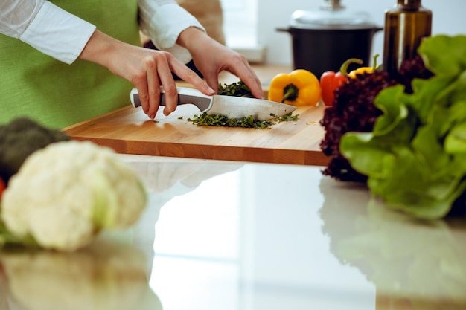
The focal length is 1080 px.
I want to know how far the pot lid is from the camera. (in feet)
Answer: 9.1
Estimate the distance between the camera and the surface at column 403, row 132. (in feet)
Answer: 4.4
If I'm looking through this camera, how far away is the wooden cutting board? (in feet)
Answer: 5.9
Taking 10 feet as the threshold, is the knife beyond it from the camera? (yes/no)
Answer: no
